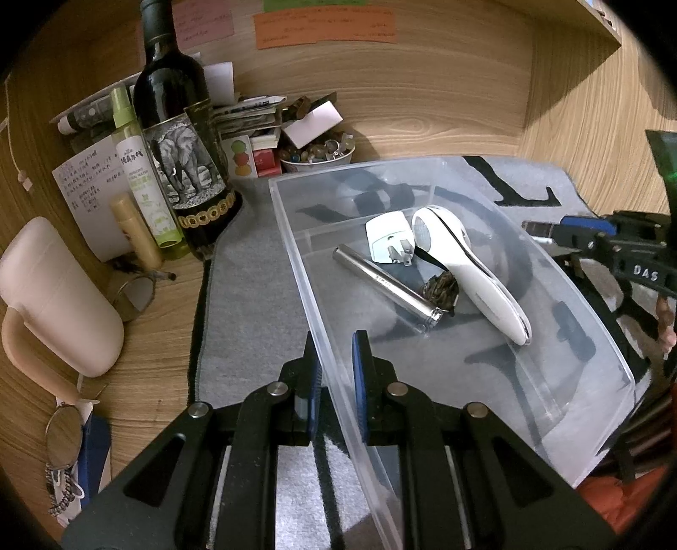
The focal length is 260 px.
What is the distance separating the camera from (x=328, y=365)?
0.097 metres

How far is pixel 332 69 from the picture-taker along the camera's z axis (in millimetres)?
297

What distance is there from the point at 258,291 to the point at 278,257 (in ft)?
0.133

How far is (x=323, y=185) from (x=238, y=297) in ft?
0.392

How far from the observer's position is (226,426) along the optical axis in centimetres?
6.4

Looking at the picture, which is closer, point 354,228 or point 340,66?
point 354,228

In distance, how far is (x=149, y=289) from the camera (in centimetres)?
24.0

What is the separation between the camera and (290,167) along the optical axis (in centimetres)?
31.0

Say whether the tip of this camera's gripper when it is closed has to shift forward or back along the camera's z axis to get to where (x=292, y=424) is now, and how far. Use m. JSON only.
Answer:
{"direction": "back", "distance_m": 0.064}

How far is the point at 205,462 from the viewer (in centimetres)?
4.9

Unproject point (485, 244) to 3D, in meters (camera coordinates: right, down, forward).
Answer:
(0.122, -0.025, 0.191)

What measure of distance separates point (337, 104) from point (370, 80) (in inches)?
2.69

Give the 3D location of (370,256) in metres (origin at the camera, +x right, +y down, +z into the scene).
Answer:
(0.028, -0.016, 0.231)

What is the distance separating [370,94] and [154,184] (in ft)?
1.089

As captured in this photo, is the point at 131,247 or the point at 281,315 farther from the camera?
the point at 131,247

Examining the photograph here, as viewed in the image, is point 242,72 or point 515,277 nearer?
point 515,277

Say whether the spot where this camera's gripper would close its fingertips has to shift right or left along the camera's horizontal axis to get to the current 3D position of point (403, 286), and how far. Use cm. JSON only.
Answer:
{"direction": "right", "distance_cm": 5.0}

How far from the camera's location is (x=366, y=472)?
0.221ft

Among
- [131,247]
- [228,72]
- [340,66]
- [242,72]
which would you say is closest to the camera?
[228,72]

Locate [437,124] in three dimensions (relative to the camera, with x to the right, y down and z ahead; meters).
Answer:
(0.178, -0.272, 0.389)

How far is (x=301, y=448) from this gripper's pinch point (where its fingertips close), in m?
0.076

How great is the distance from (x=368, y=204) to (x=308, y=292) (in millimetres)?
143

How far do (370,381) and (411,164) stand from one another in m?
0.197

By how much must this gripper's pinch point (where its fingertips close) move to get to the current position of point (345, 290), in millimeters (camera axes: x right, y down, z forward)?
(5, -22, 82)

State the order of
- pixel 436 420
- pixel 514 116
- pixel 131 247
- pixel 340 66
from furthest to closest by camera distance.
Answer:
pixel 514 116 > pixel 340 66 > pixel 131 247 > pixel 436 420

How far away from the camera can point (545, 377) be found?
145 millimetres

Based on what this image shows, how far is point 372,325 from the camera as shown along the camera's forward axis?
7.51 inches
